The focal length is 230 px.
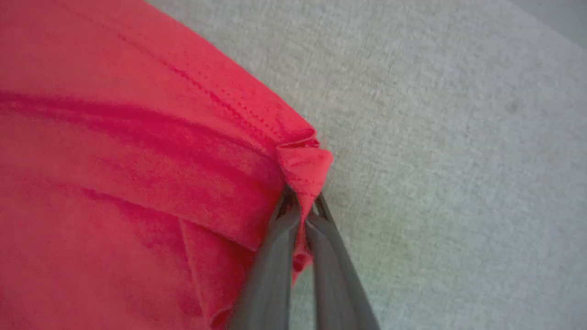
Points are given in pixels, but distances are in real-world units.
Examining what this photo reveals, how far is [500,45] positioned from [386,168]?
0.084 metres

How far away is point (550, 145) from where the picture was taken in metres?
0.111

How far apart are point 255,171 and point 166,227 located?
44mm

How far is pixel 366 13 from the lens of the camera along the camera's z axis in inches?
3.89

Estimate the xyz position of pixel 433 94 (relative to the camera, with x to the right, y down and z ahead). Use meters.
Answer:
(0.063, -0.032, 0.101)

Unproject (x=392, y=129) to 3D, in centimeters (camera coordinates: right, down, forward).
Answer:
(4.3, -1.6, 10.0)

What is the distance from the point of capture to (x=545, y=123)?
0.110 metres

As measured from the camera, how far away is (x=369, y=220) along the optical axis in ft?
0.328

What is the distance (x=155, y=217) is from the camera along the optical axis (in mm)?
94

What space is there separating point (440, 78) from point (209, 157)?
0.355 feet

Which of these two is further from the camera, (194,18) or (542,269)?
(542,269)

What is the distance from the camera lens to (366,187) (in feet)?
0.328

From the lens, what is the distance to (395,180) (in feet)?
0.330

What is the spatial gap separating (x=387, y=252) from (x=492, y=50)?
10.8 centimetres

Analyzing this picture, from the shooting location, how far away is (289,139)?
0.097 m

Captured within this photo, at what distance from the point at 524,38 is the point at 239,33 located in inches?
5.48

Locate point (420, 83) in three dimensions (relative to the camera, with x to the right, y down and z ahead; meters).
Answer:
(0.057, -0.036, 0.100)

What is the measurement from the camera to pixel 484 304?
0.369 ft

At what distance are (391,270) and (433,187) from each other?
0.042 metres
